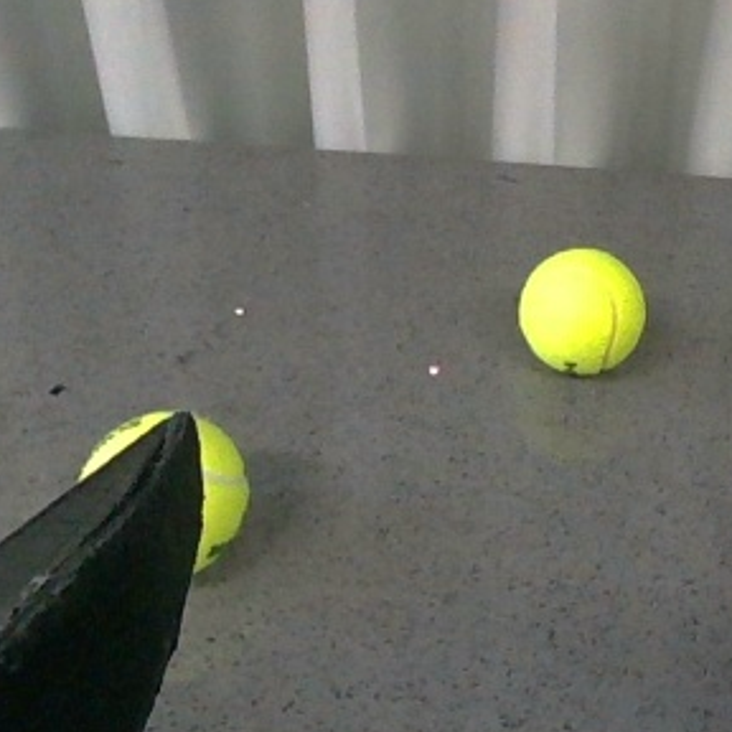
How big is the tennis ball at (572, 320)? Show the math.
Physical size ≈ 6.6 cm
Edge pixels: (538, 355), (626, 267)
Size in pixels = √((626 - 538)² + (355 - 267)²) = 124 px
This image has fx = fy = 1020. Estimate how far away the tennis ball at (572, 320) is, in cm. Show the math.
Distance = focal length · physical size / size in pixels = 1020 · 6.6 / 124 = 54.3 cm
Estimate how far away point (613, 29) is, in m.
0.715
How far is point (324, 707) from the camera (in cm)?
37.7
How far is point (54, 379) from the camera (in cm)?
52.8
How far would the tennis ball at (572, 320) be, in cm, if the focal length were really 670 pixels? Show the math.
Distance = focal length · physical size / size in pixels = 670 · 6.6 / 124 = 35.7 cm
